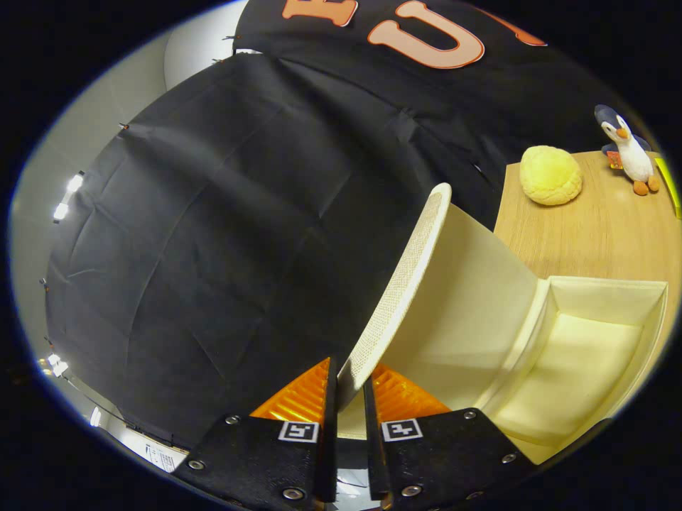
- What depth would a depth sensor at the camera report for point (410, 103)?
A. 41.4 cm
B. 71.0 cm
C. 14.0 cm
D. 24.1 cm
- B
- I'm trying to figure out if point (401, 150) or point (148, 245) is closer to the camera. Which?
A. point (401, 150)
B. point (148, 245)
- B
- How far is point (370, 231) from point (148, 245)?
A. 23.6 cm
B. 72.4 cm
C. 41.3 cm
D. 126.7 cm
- B
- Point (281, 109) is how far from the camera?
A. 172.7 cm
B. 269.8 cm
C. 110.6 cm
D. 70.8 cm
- D
